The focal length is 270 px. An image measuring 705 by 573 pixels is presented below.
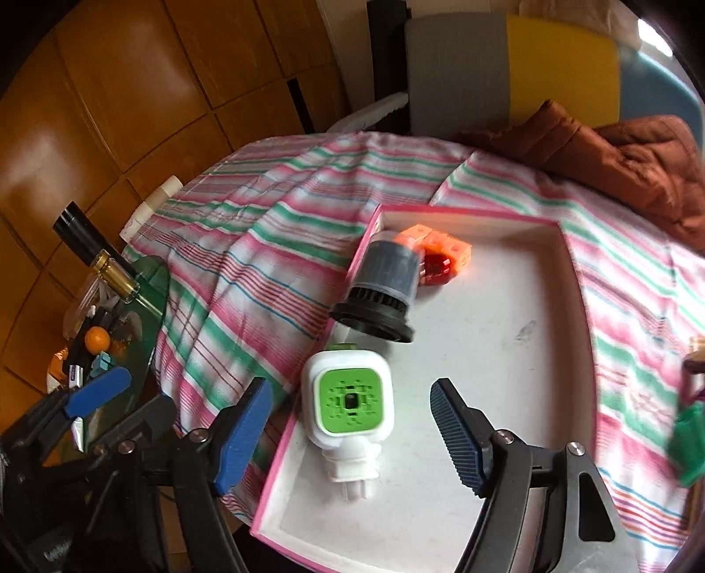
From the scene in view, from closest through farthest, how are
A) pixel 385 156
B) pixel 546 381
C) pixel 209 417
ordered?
pixel 546 381 < pixel 209 417 < pixel 385 156

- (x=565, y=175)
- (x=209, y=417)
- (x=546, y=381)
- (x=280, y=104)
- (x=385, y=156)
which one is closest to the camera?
(x=546, y=381)

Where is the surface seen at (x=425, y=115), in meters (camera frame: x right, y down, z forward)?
(0.275, -0.707, 0.780)

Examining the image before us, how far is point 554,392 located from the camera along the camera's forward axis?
143 mm

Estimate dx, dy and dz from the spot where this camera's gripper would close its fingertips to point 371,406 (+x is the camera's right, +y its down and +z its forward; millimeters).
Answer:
(10, 16, 9)

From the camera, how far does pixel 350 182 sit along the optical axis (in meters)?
0.360

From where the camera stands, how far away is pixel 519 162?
1.020ft

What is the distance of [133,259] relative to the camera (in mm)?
459

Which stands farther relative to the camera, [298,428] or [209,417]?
[209,417]

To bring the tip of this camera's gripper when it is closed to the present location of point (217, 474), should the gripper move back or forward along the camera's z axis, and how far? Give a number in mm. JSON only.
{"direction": "back", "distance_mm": 70}

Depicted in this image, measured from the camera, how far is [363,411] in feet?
0.448

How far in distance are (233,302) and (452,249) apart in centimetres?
22.1

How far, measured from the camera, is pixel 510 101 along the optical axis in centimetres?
54.9

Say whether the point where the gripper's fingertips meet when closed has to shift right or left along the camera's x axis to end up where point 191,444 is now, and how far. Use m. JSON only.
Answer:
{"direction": "left", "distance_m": 0.051}

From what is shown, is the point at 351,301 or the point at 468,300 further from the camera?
the point at 468,300

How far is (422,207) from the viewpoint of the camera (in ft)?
0.810

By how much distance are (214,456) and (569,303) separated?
24.3 centimetres

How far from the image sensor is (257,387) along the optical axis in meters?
0.105

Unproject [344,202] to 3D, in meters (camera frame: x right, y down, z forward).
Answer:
(-0.008, -0.136, 0.333)

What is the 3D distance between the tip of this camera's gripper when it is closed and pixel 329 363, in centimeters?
2.1

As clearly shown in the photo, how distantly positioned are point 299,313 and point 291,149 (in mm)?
477

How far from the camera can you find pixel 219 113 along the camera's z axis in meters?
0.701

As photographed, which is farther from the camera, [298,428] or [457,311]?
[457,311]

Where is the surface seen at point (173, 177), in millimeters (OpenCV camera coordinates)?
(-549, -406, 638)

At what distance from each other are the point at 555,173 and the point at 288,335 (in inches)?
16.54

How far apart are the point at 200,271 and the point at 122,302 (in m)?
0.222

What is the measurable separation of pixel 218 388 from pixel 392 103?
95.3 cm
